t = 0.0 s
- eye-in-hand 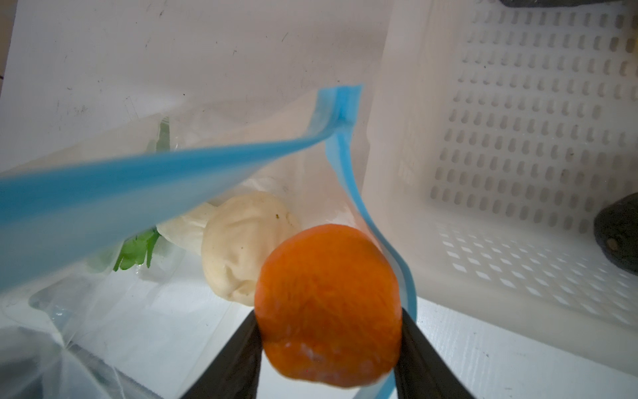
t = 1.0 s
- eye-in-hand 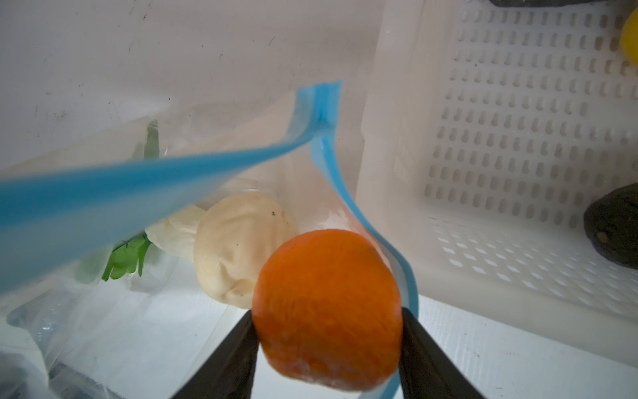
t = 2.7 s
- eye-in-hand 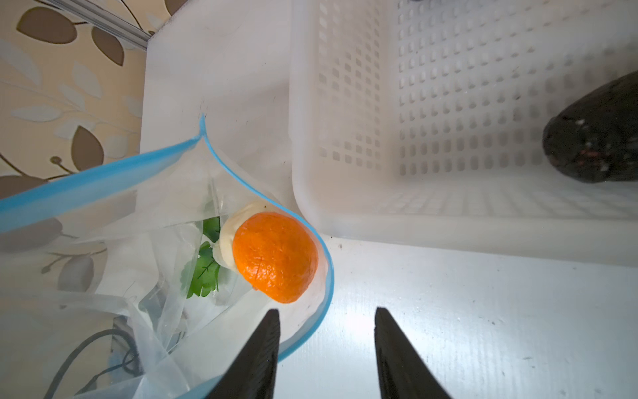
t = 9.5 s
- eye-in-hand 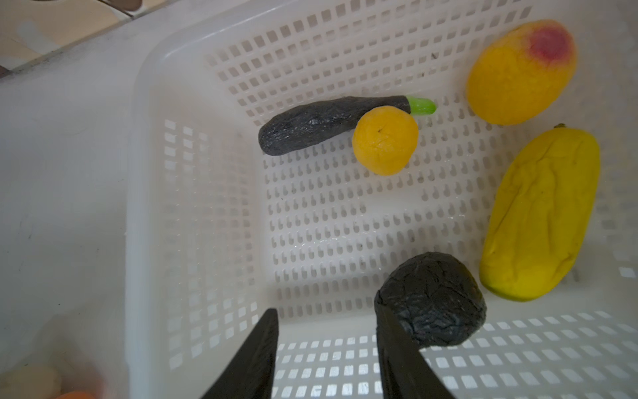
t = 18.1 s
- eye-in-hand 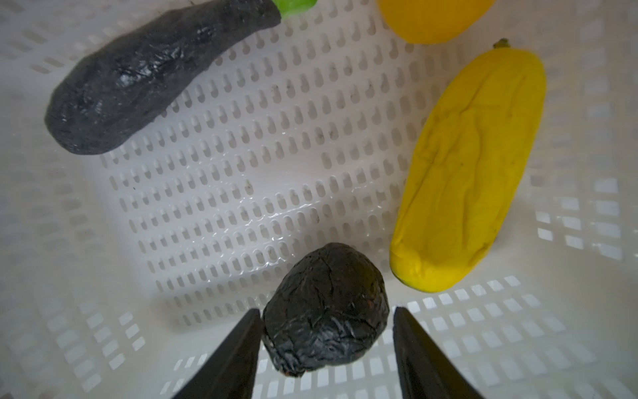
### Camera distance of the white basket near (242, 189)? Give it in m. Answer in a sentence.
In camera coordinates, the white basket near (242, 189) has a depth of 0.156 m.

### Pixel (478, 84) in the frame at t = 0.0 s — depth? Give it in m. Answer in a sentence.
As far as I can tell, pixel (478, 84) in the frame at t = 0.0 s is 0.191 m from the camera.

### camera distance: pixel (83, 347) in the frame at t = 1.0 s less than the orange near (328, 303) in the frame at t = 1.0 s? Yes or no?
No

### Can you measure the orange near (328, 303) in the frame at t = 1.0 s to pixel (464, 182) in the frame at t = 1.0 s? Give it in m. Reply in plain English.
Straight-line distance, the orange near (328, 303) in the frame at t = 1.0 s to pixel (464, 182) in the frame at t = 1.0 s: 0.171 m.

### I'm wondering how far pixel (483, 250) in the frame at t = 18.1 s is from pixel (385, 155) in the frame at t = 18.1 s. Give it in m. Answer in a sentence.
The distance of pixel (385, 155) in the frame at t = 18.1 s from pixel (483, 250) in the frame at t = 18.1 s is about 0.073 m.

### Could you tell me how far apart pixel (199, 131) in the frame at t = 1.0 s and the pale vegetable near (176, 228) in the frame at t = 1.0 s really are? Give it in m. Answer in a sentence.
The Euclidean distance from pixel (199, 131) in the frame at t = 1.0 s to the pale vegetable near (176, 228) in the frame at t = 1.0 s measures 0.110 m.

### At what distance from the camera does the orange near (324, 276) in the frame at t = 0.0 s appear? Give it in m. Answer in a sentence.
The orange near (324, 276) in the frame at t = 0.0 s sits 0.077 m from the camera.

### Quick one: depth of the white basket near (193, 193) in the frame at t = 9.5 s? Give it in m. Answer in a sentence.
Along the camera's viewing axis, the white basket near (193, 193) in the frame at t = 9.5 s is 0.176 m out.

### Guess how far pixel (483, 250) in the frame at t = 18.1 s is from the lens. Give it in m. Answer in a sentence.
The depth of pixel (483, 250) in the frame at t = 18.1 s is 0.110 m.

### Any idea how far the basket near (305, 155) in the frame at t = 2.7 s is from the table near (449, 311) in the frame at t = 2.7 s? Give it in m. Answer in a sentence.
The distance separating the basket near (305, 155) in the frame at t = 2.7 s and the table near (449, 311) in the frame at t = 2.7 s is roughly 0.171 m.

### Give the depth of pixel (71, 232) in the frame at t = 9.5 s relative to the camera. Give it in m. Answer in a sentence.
The distance from the camera to pixel (71, 232) in the frame at t = 9.5 s comes out to 0.298 m.

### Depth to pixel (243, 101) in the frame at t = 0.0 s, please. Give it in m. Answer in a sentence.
Pixel (243, 101) in the frame at t = 0.0 s is at a depth of 0.252 m.

